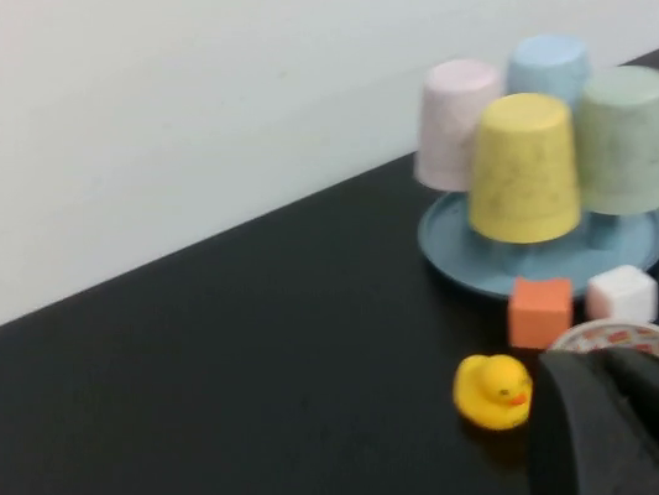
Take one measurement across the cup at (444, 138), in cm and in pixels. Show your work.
Actual span ≈ 10.8 cm
Endpoints: (428, 186), (473, 59)
Span in pixels = sqrt((473 - 428)^2 + (186 - 59)^2) = 135 px
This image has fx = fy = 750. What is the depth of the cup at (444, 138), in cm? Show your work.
Distance = focal length * actual span / span in pixels = 750 * 10.8 / 135 = 60.0 cm
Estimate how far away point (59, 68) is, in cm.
59.5
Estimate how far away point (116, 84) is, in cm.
62.0
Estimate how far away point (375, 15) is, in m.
0.706
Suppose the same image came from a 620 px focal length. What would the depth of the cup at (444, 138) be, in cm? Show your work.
Distance = focal length * actual span / span in pixels = 620 * 10.8 / 135 = 49.6 cm
